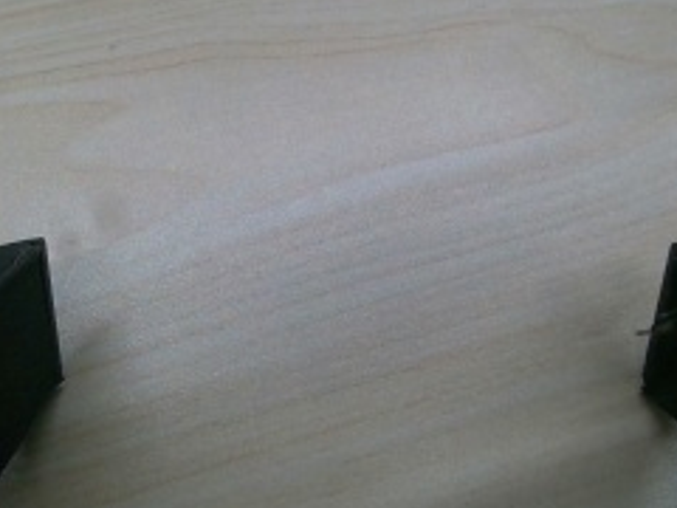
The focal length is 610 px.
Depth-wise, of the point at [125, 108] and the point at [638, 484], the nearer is the point at [638, 484].
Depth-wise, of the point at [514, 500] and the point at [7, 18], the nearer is the point at [514, 500].
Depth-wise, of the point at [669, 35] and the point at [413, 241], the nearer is the point at [413, 241].
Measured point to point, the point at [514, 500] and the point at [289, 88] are 3 inches apart.
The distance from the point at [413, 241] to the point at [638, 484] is 2 inches.
